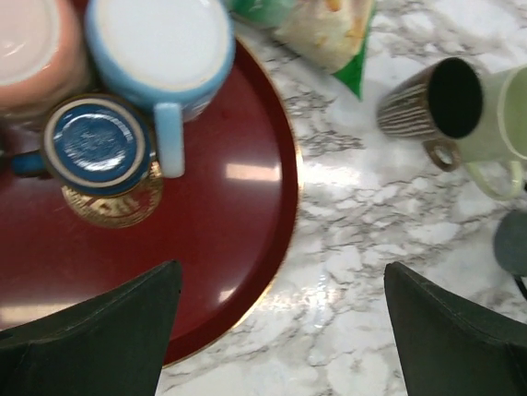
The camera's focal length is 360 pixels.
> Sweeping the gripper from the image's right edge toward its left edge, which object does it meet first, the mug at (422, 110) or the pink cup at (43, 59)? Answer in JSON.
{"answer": "the mug"}
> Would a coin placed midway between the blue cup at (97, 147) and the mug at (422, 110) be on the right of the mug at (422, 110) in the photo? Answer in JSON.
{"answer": "no"}
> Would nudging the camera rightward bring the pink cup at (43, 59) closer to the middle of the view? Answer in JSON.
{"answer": "no"}
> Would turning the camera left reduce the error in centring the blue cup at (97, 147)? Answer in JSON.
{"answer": "yes"}
